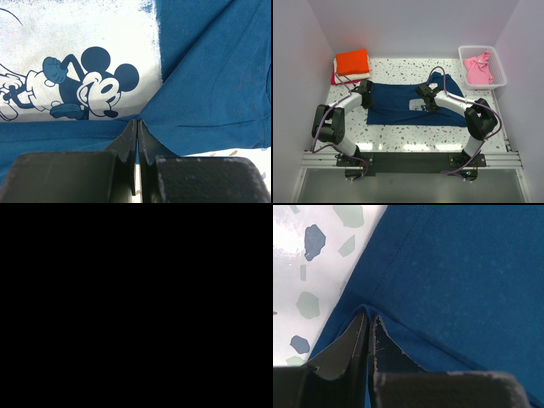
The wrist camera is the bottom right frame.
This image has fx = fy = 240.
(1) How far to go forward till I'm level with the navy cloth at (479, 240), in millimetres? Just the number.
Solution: 42
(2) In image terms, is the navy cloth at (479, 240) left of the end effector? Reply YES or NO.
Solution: NO
